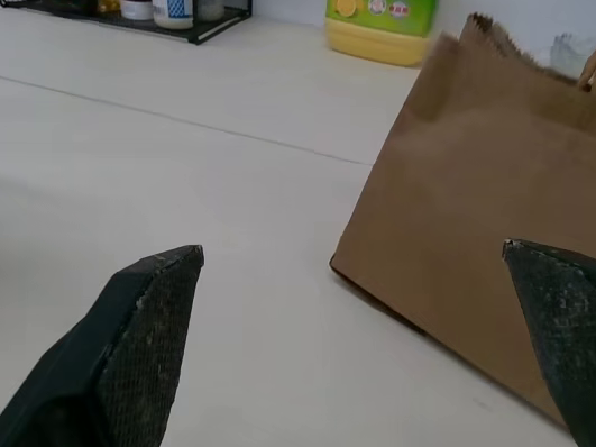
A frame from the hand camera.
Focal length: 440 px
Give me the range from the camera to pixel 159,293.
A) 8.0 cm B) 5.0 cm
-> A
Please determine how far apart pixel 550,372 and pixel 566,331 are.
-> 1.1 cm
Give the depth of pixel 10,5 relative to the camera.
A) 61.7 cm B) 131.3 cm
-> A
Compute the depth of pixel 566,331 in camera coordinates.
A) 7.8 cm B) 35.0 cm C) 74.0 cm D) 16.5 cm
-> A
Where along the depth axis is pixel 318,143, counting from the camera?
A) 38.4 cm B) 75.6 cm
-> A
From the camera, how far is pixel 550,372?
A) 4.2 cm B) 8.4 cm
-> B
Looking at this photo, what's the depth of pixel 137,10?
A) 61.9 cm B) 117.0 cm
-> A
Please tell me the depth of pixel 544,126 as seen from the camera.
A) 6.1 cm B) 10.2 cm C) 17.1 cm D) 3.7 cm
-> C
